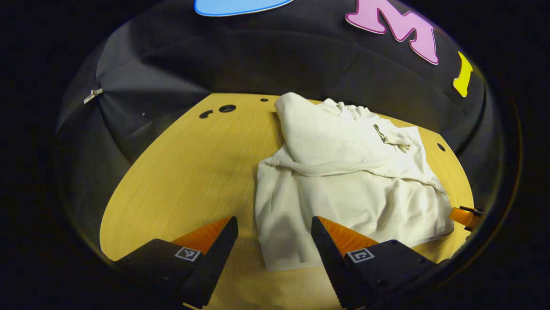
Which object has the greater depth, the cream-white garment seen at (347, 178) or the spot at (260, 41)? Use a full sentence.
Of the cream-white garment seen at (347, 178) and the spot at (260, 41), the one with the larger depth is the spot at (260, 41).
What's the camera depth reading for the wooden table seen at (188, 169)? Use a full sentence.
From the viewpoint of this photo, the wooden table seen at (188, 169) is 24.9cm away.
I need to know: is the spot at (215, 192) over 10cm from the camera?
Yes
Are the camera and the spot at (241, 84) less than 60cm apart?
Yes
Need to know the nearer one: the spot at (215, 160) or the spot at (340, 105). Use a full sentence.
In the comparison between the spot at (215, 160) and the spot at (340, 105), the closer to the camera is the spot at (215, 160).
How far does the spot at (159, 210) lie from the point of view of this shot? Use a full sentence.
The distance between the lens and the spot at (159, 210) is 18.1cm.
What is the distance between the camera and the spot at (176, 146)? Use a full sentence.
The photo places the spot at (176, 146) at a depth of 29.9cm.
